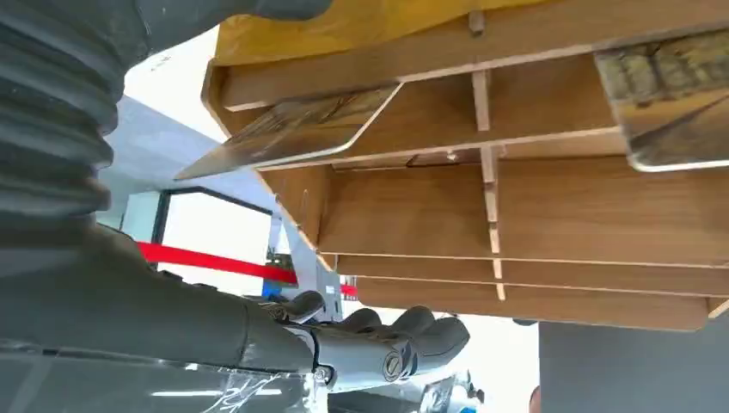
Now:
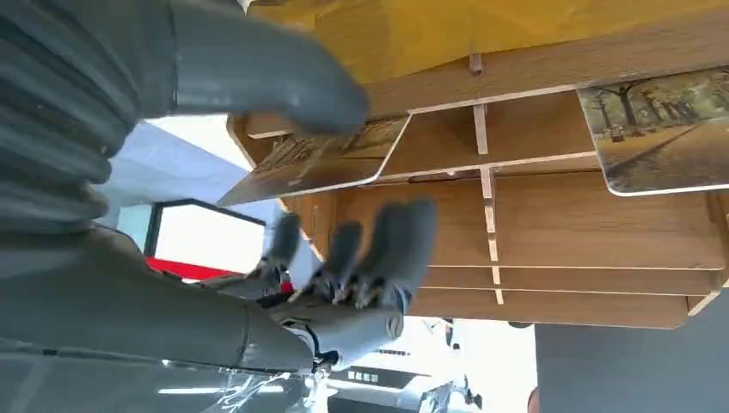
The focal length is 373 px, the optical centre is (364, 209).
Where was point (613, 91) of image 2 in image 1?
[638, 52]
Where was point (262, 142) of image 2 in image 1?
[240, 115]
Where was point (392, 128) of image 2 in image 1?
[378, 97]
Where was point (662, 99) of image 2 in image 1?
[699, 59]
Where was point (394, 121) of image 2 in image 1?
[381, 90]
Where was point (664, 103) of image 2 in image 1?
[701, 64]
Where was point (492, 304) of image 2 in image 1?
[492, 299]
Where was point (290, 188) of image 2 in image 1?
[254, 159]
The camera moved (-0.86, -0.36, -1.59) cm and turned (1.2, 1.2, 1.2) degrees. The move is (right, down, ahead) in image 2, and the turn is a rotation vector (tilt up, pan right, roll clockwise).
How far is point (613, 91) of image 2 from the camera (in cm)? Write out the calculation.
Match in image 1: (638, 52)
Lens distortion: small
With the camera's turn undone = (638, 52) rotated by (-1.2, -1.2, -1.2) degrees = (621, 58)
Parallax in y = 58 − 91 = -33 px
Pixels from centre = 58 − 209 = -151 px
Depth = (focal length × move down − pixels from centre × move ahead) ÷ parallax = (373 × (-0.36) − (-151) × (-1.59)) ÷ (-33) = (-134.28 − 240.09) ÷ (-33) = -374.37 ÷ (-33) = 11.3 cm
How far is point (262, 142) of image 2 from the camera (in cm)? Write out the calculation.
Match in image 1: (240, 115)
Lens distortion: small
With the camera's turn undone = (240, 115) rotated by (-1.2, -1.2, -1.2) degrees = (230, 125)
Parallax in x = 230 − 262 = -32 px
Pixels from centre = 230 − 364 = -134 px
Depth = (focal length × move right − pixels from centre × move ahead) ÷ parallax = (373 × (-0.86) − (-134) × (-1.59)) ÷ (-32) = (-320.78 − 213.06) ÷ (-32) = -533.84 ÷ (-32) = 16.7 cm
